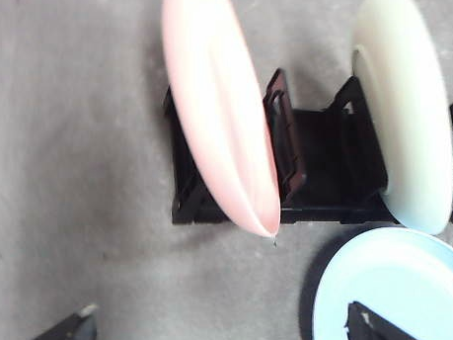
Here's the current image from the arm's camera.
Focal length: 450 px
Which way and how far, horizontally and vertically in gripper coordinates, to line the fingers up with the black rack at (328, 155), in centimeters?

right 10.1 / down 3.2

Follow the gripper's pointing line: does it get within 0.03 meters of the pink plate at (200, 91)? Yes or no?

No

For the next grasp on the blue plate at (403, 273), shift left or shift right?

right

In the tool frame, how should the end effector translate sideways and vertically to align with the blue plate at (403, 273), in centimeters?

right 16.7 / down 13.1

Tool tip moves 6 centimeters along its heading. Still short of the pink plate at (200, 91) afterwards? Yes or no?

Yes

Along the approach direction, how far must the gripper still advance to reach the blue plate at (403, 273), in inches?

10.6

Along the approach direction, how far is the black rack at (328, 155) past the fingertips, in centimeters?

32.0

